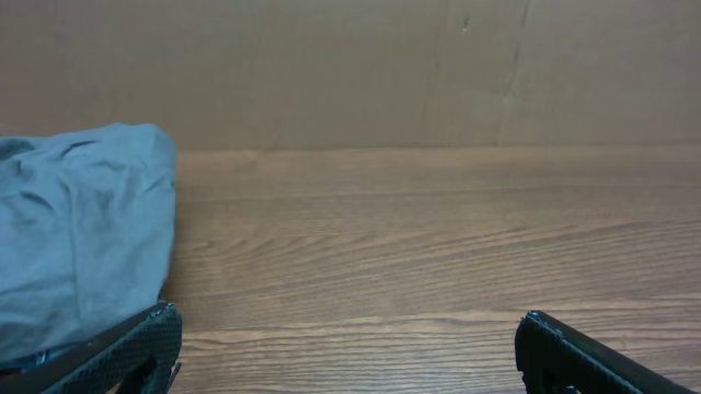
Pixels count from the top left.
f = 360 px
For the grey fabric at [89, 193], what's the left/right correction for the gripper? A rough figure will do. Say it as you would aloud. twenty centimetres to the left
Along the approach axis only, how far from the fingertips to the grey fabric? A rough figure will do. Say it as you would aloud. seventeen centimetres
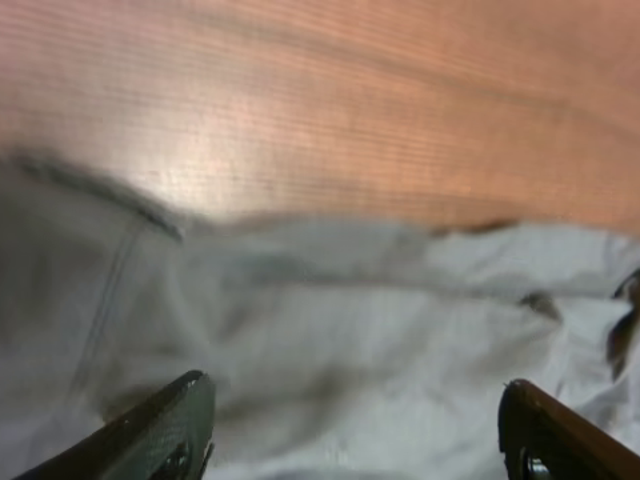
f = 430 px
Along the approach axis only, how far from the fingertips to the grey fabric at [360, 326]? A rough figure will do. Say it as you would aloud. twelve centimetres
